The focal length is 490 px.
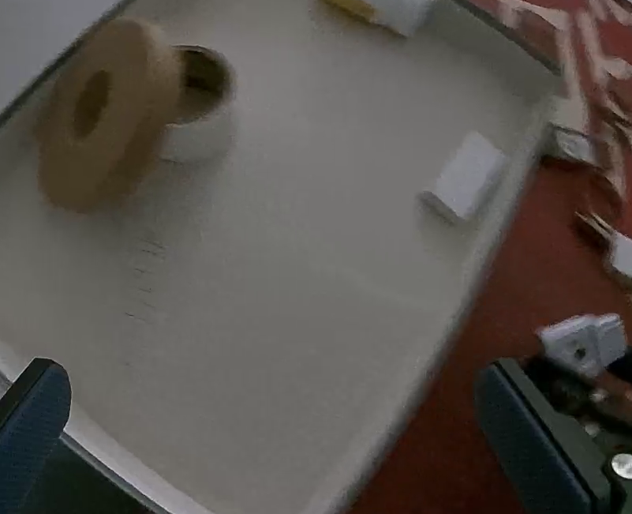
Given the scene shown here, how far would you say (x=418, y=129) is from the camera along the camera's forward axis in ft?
0.799

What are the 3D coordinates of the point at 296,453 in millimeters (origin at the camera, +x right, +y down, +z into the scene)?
(-7, 82, 191)

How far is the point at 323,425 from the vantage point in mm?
196

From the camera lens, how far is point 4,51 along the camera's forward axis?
0.677m

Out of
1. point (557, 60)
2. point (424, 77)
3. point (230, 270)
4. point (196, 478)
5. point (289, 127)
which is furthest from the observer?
point (557, 60)

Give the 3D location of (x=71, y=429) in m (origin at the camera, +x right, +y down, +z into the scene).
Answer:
(-0.089, 0.066, 0.156)

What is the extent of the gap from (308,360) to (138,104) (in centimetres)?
12.4

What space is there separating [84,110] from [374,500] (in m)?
0.211

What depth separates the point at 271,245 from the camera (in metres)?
0.212

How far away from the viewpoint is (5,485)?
7.0 centimetres

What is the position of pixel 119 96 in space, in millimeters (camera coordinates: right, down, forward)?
(-76, -62, 170)

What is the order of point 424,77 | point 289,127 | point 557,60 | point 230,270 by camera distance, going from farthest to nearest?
point 557,60
point 424,77
point 289,127
point 230,270

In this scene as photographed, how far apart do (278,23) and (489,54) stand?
0.408 feet

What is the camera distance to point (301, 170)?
0.224 metres

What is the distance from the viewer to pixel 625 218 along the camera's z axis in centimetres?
26.3

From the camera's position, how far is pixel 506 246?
0.239 metres

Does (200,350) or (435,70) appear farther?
(435,70)

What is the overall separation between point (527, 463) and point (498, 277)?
16.1cm

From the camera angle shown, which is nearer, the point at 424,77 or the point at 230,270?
the point at 230,270

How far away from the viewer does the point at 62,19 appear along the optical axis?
719mm

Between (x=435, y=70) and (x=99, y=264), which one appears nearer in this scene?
(x=99, y=264)

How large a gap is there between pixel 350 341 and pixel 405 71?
15.0 cm
